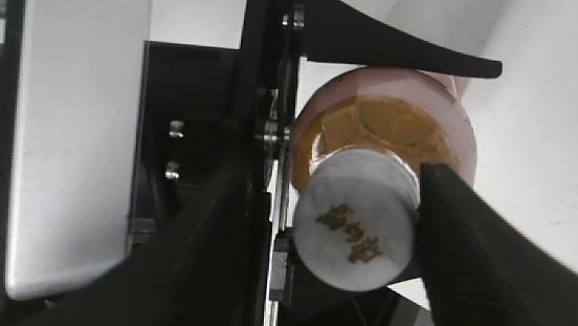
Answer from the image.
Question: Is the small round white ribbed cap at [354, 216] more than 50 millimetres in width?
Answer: no

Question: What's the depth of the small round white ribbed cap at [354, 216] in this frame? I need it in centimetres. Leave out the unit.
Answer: 11.9

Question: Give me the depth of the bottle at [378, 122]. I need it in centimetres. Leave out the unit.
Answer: 16.2

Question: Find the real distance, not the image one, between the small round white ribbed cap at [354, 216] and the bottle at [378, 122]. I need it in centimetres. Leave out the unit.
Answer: 4.8

